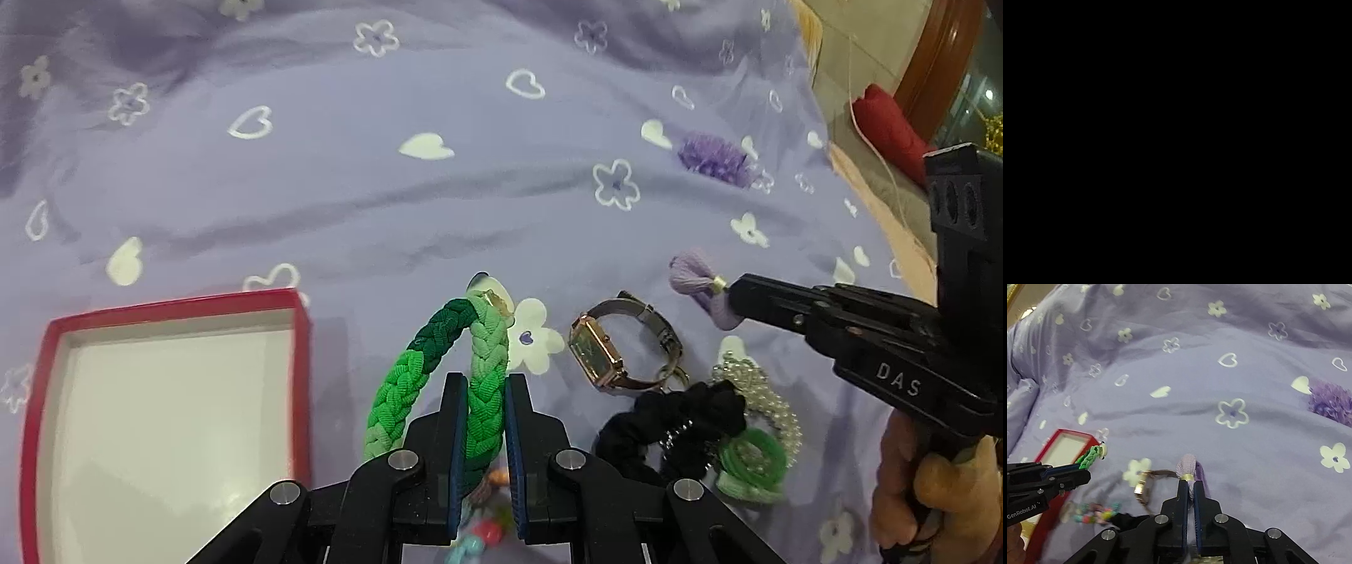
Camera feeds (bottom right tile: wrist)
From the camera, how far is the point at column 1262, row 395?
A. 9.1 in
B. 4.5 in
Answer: A. 9.1 in
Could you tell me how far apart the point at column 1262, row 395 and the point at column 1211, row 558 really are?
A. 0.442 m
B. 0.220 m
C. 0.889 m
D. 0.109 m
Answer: B. 0.220 m
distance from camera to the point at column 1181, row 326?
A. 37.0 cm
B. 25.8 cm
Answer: A. 37.0 cm
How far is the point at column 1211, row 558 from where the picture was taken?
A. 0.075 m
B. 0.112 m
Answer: B. 0.112 m
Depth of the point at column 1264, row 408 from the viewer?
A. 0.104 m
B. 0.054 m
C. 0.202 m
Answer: C. 0.202 m
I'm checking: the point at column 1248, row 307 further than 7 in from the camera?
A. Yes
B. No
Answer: A. Yes
